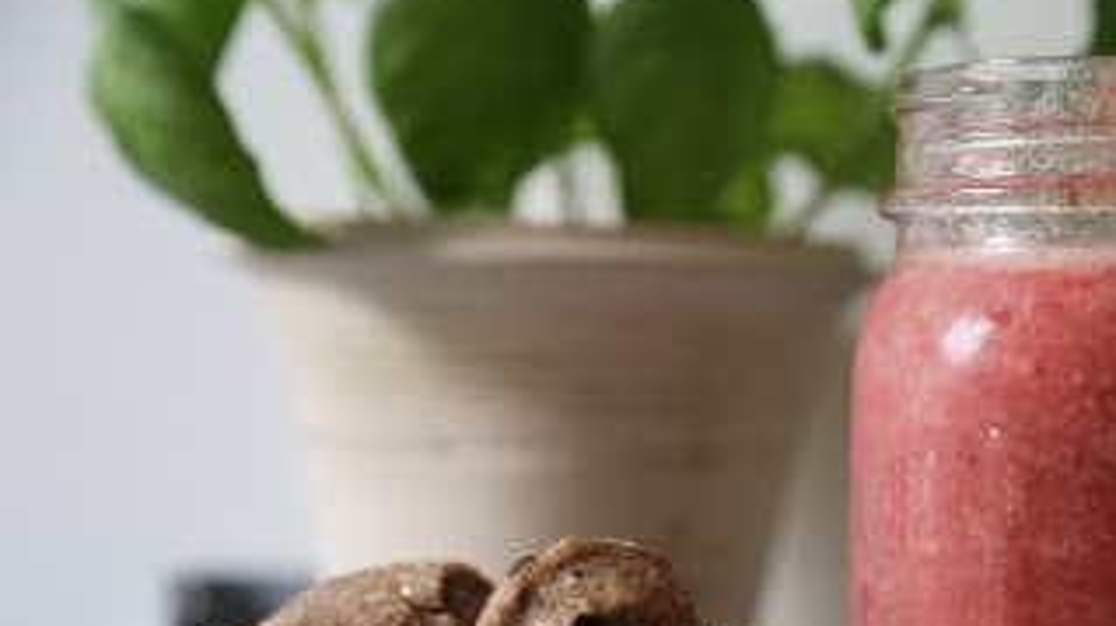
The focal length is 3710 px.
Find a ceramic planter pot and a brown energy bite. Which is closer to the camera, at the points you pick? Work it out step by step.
Ceramic planter pot: at (554, 393), depth ≈ 64.9 cm
Brown energy bite: at (379, 617), depth ≈ 54.4 cm
Depths: 54.4 < 64.9
Closer: brown energy bite
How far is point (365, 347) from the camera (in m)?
0.654
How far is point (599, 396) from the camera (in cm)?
65.0
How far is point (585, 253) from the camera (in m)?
0.637
